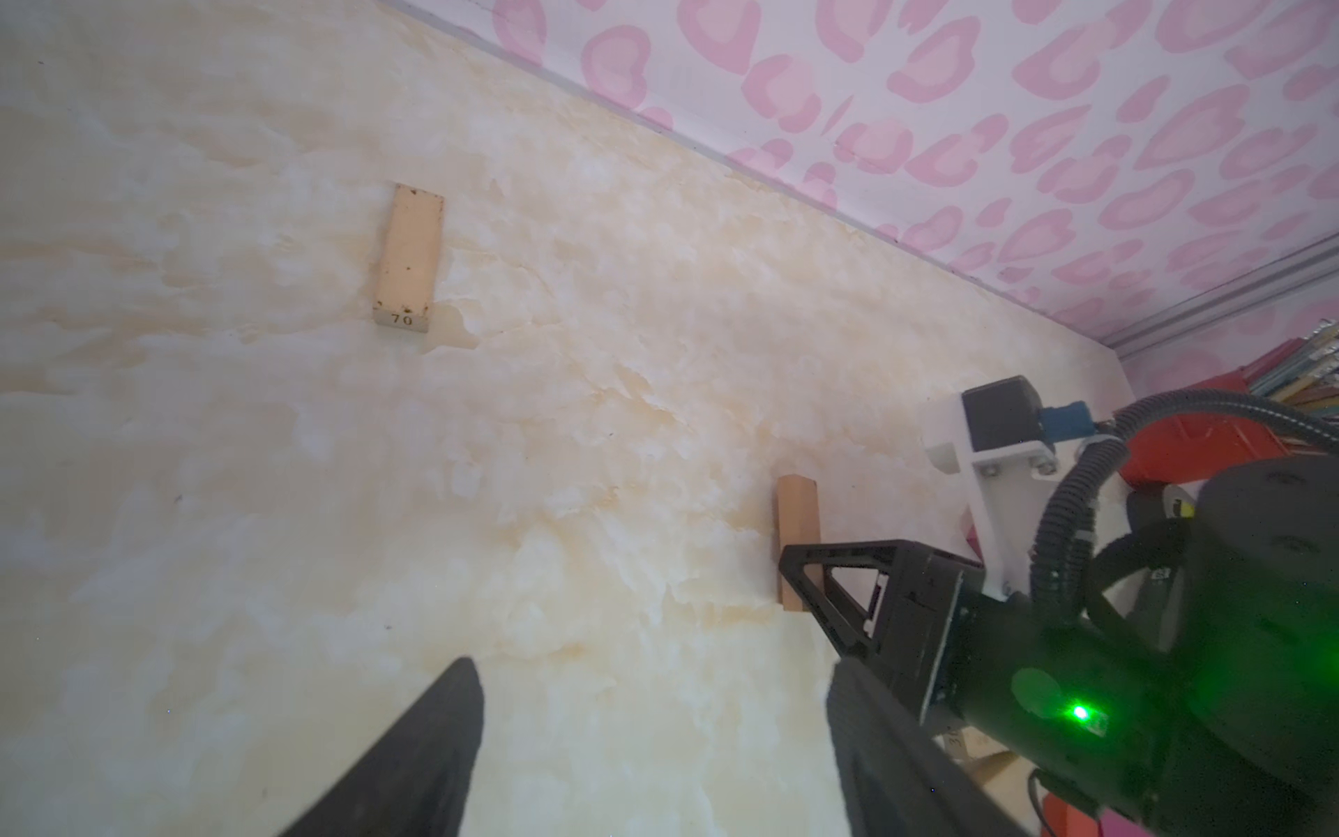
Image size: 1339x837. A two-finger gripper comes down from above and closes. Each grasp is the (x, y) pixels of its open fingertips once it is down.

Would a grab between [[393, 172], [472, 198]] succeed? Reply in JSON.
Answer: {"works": false, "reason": "misses"}

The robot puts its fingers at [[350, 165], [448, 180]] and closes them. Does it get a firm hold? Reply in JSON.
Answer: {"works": false, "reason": "misses"}

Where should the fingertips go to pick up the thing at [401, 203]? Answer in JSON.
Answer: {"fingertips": [[361, 252], [458, 273]]}

